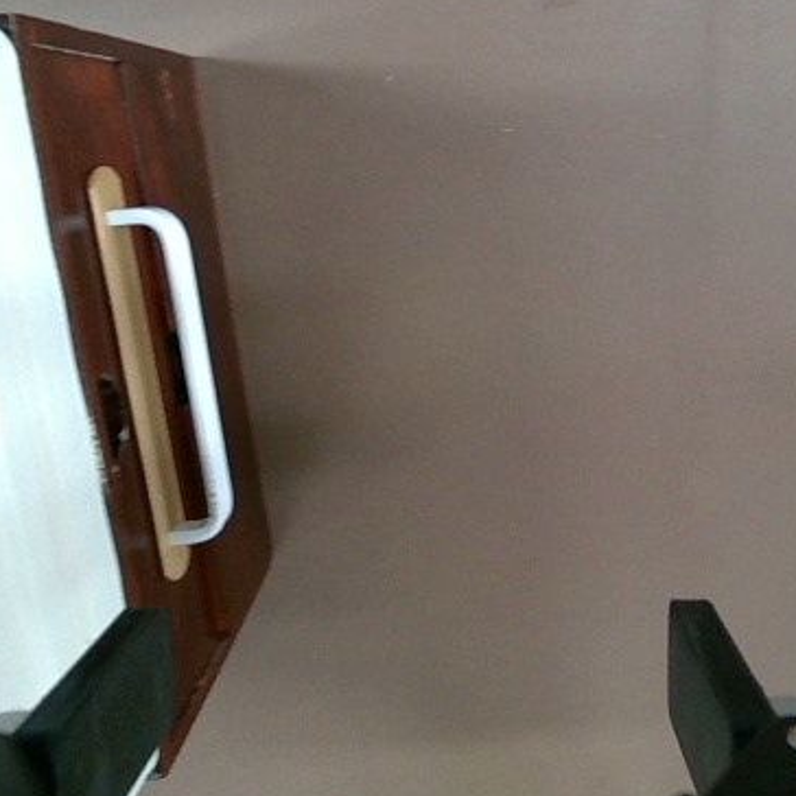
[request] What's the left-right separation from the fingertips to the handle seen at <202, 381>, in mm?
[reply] 120 millimetres left.
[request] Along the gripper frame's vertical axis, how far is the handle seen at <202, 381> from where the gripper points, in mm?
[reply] 26 millimetres down.
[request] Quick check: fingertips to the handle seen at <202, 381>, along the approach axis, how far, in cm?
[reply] 24.8 centimetres.
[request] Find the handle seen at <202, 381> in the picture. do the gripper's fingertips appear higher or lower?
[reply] Lower.
